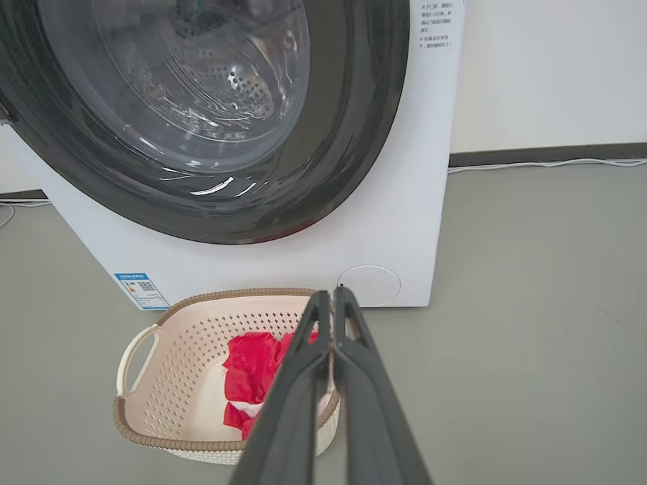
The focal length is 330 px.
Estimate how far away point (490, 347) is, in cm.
53.8
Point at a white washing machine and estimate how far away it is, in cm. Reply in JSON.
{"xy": [226, 126], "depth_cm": 43.0}
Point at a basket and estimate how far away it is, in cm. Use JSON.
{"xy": [169, 411], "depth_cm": 48.1}
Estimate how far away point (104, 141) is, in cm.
43.0
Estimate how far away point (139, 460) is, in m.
0.494
